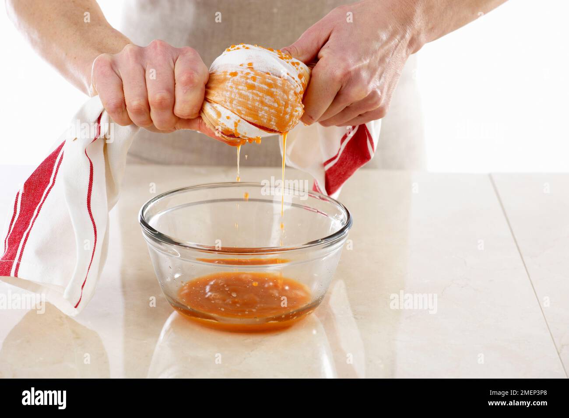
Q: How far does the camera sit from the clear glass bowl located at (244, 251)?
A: That's 30.6 in.
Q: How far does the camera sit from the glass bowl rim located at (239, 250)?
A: That's 30.7 in.
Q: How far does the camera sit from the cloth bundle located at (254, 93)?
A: That's 30.4 in.
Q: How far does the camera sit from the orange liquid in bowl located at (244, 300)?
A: That's 32.1 in.
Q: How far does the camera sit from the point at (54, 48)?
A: That's 37.7 in.
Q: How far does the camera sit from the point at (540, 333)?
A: That's 32.8 in.
